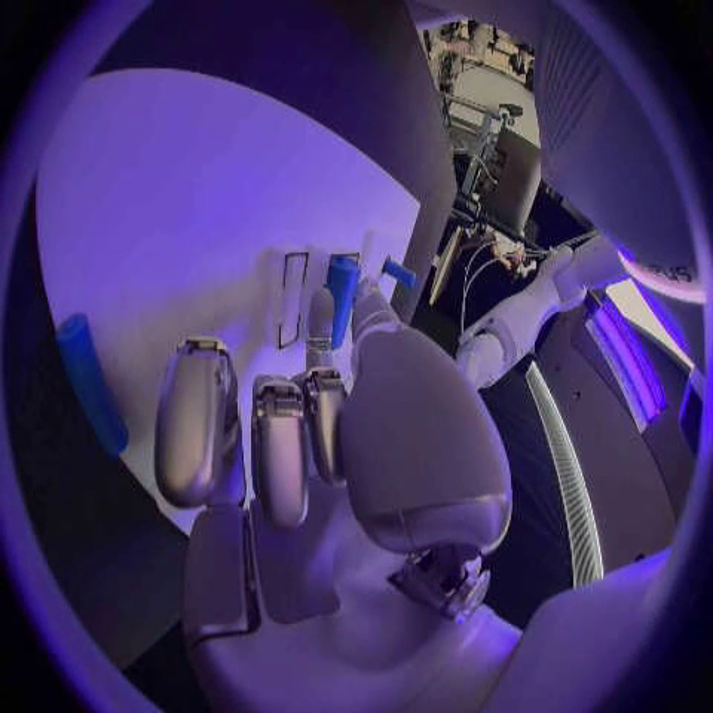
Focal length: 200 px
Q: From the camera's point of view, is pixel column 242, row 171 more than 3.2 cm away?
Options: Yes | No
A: Yes
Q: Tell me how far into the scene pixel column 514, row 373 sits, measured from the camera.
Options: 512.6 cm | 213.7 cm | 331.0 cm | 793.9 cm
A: 213.7 cm
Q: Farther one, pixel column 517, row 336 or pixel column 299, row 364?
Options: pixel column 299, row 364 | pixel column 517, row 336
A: pixel column 517, row 336
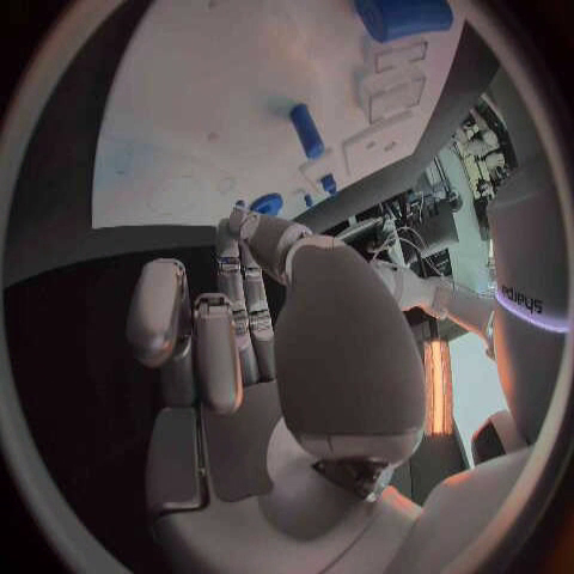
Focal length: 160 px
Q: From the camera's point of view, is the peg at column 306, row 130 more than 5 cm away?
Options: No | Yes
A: Yes
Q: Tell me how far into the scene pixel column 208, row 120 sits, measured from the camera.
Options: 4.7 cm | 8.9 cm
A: 8.9 cm
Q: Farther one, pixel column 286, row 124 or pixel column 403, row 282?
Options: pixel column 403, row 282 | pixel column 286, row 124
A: pixel column 403, row 282
